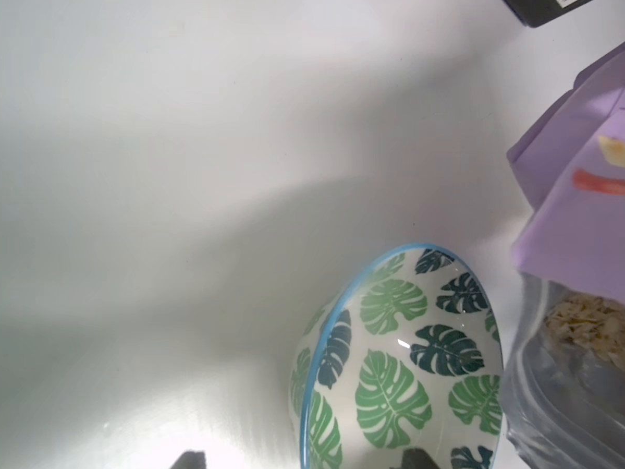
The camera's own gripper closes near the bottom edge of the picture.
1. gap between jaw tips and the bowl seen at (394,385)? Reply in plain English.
The gap from the gripper tips to the bowl is around 0.11 m.
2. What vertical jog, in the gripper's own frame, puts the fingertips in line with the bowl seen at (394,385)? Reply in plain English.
The TCP, moving up or down in the gripper's frame to center on the bowl seen at (394,385), needs to go 0.05 m down.
